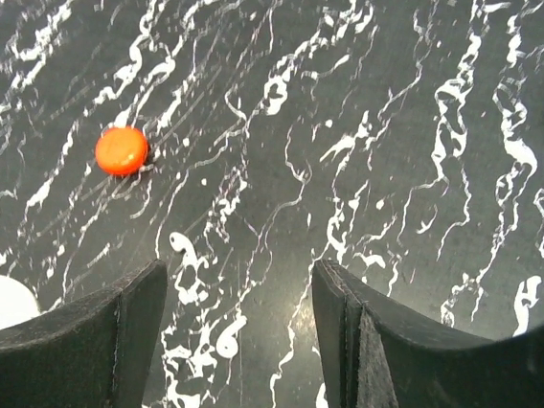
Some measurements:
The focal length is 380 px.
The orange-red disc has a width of 5 cm.
